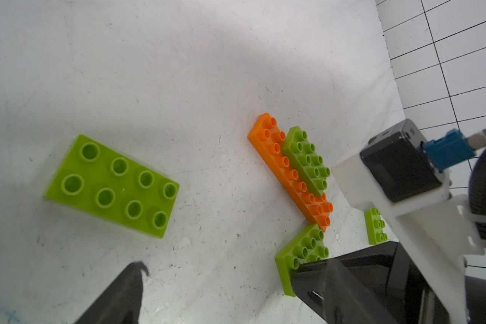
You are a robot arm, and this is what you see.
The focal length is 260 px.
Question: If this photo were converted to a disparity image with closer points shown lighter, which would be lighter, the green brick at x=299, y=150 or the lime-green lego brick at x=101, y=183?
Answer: the lime-green lego brick

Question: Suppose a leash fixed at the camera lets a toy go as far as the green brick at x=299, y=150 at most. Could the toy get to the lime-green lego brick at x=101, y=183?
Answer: yes

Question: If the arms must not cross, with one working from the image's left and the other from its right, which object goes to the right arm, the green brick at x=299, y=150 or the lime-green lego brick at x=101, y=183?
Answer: the green brick

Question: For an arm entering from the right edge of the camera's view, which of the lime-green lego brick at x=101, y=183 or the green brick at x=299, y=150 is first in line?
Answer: the green brick

